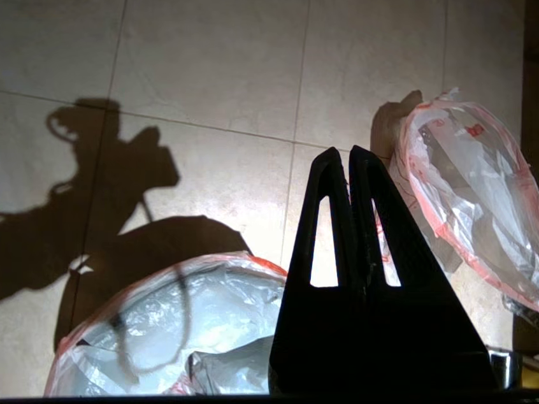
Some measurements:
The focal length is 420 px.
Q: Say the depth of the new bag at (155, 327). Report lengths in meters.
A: 0.402 m.
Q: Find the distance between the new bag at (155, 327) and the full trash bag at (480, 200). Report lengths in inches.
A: 18.7 in.
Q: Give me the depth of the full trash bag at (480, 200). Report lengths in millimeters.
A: 617 mm.
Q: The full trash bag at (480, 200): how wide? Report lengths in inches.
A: 6.7 in.
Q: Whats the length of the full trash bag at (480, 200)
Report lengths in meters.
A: 0.349 m.
